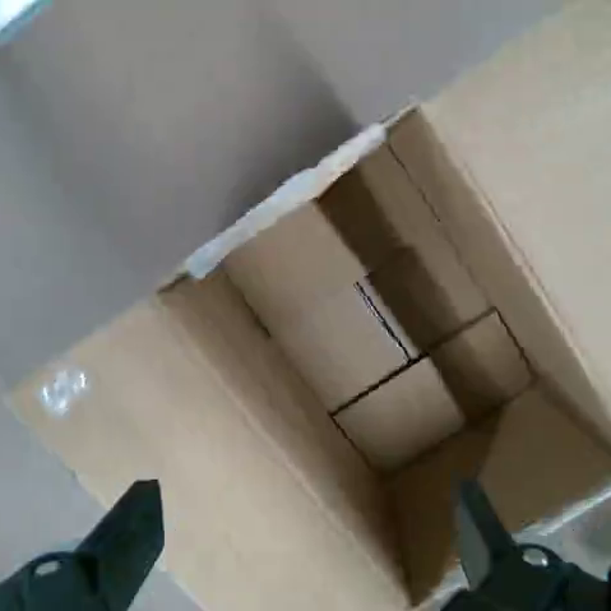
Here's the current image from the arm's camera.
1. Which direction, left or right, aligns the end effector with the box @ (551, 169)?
Going by the photo, right.
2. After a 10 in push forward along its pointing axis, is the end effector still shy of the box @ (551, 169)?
No.
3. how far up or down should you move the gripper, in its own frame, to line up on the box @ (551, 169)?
It's 4.9 in up in the gripper's frame.
